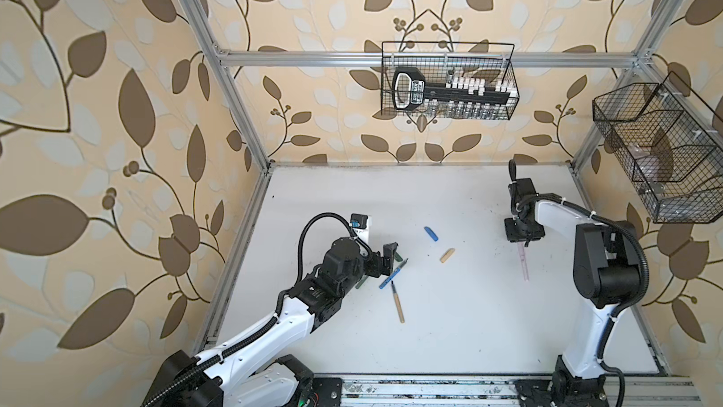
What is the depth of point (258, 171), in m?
1.251
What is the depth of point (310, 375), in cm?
67.3
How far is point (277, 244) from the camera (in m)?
1.015
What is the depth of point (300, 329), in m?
0.548
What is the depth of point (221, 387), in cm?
42.5
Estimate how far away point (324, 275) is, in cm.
62.5
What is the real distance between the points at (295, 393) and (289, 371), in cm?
4.4
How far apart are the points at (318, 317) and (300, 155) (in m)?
0.788
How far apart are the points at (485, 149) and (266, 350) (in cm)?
97.3
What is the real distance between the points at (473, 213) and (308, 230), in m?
0.576
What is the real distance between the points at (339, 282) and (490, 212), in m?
0.633
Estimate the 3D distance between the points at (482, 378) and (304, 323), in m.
0.475
